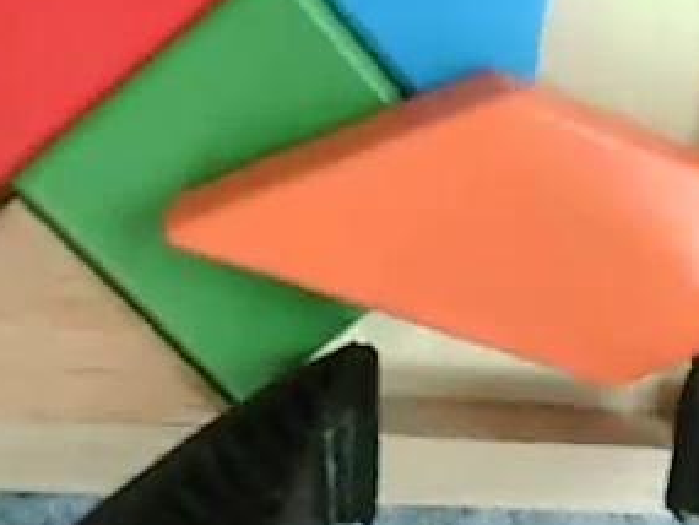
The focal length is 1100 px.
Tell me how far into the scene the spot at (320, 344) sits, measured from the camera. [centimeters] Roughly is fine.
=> 12cm
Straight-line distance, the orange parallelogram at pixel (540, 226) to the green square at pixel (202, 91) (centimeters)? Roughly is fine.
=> 4cm
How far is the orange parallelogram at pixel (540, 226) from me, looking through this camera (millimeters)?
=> 111mm
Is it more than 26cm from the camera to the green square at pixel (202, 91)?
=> no
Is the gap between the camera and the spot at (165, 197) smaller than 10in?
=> yes
